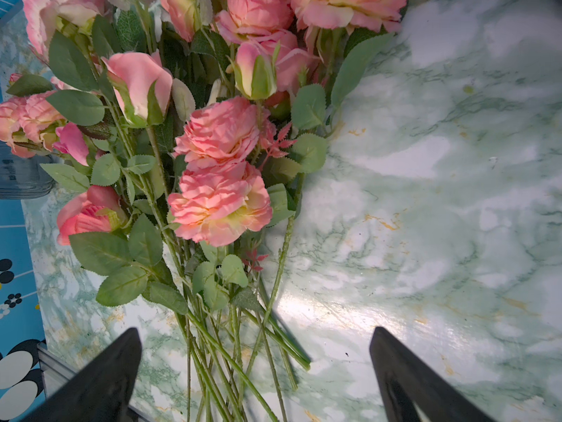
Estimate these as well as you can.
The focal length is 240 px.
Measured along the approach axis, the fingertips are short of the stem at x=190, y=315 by 12 centimeters.
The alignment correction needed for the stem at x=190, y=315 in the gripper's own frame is 7 centimeters left and 13 centimeters down.
